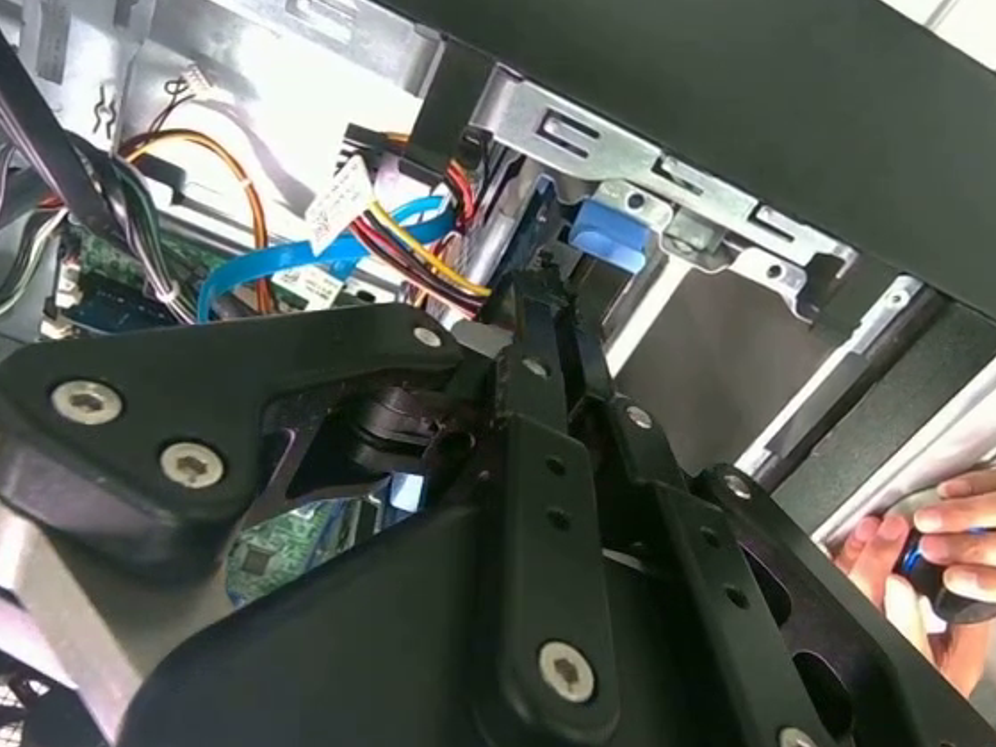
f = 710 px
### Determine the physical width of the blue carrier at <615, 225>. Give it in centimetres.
1.0 cm

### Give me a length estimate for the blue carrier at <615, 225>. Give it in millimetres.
16 mm

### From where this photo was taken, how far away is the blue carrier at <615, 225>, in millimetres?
149 mm

